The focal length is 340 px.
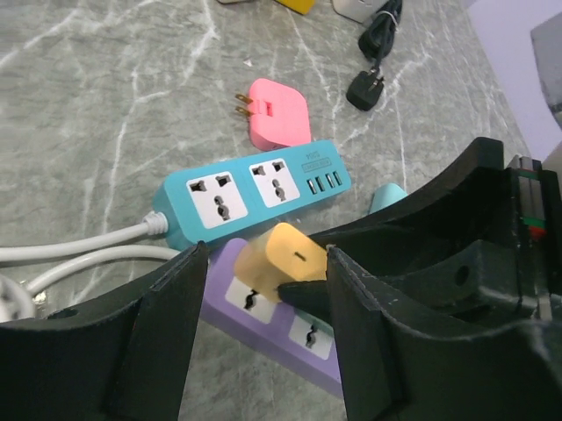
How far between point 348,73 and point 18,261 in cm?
37.1

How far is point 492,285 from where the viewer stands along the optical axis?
0.10 metres

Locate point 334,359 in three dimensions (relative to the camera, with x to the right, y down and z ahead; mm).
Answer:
(36, 97, 228)

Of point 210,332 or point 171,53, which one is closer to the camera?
point 210,332

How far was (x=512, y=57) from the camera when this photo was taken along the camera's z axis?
68.4cm

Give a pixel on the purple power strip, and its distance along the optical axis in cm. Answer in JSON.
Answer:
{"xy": [273, 337], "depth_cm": 20.7}

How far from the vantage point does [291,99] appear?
31.4 cm

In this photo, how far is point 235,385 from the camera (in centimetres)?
22.1

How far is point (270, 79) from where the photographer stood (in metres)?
0.33

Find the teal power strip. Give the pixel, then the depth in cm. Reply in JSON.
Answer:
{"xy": [255, 188], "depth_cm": 24.3}

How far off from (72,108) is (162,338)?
0.639 ft

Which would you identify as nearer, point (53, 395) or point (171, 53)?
point (53, 395)

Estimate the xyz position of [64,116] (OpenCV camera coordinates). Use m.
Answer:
(-0.139, -0.062, 0.220)

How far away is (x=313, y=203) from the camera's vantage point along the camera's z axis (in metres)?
0.27

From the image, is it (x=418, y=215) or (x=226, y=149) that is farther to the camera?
(x=226, y=149)

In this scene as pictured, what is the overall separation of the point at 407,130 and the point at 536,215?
13.71 inches

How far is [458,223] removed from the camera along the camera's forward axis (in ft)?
0.52

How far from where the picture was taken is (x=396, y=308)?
0.271 feet

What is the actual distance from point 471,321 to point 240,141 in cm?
22.6
